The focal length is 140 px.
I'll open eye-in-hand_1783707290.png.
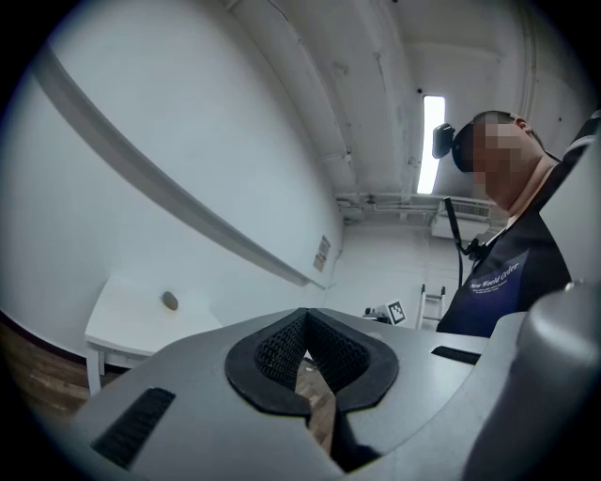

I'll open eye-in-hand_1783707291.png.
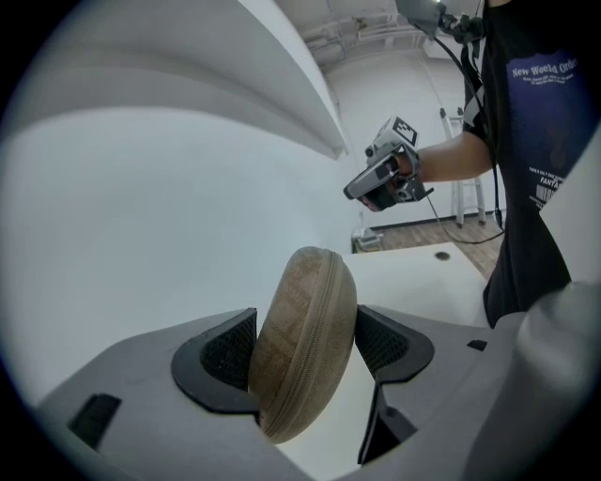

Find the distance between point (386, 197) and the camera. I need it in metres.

0.25

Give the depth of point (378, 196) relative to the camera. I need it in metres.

0.25

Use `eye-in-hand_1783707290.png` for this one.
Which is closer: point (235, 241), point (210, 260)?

point (210, 260)

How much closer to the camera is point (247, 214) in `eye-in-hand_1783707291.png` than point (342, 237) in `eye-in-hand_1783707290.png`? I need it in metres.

3.04

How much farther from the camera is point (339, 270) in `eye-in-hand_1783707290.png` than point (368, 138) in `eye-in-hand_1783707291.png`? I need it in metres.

0.99

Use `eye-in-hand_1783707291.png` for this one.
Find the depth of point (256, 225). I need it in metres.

0.36

